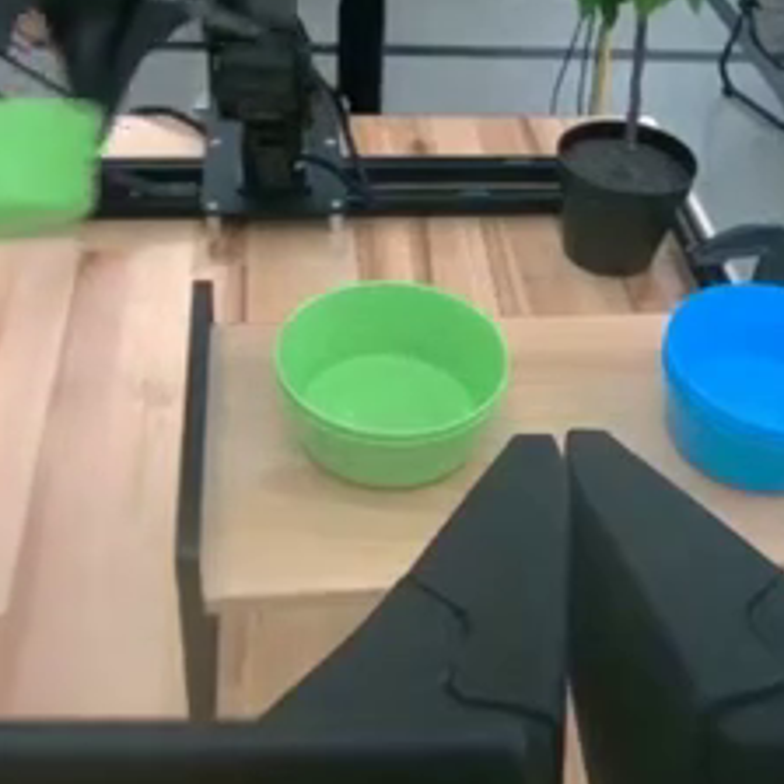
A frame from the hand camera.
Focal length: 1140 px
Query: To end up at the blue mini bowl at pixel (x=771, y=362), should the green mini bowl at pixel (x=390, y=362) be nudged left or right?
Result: right
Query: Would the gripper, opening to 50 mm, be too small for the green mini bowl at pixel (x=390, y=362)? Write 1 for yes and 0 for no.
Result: 1
